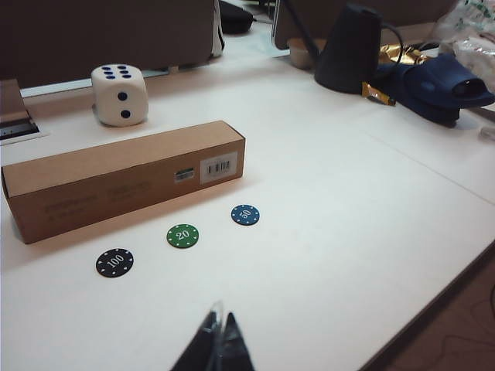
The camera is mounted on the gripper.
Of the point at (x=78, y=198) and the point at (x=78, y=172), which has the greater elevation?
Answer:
the point at (x=78, y=172)
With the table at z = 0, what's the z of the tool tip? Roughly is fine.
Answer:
around 234 millimeters
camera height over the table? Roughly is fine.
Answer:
around 323 millimeters
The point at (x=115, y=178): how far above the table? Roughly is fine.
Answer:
around 56 millimeters
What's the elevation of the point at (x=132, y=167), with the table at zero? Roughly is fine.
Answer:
around 66 millimeters
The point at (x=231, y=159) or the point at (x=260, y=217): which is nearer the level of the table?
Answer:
the point at (x=260, y=217)
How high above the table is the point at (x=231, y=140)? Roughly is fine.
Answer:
around 67 millimeters
